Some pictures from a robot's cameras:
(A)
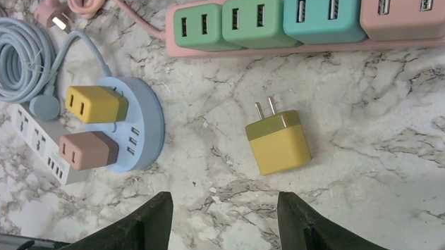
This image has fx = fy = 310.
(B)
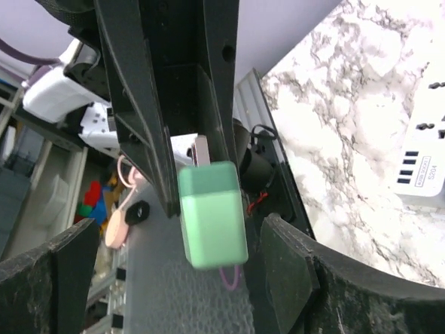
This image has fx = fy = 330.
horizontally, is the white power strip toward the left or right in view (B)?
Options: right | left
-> right
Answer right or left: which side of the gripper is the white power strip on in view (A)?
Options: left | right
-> left
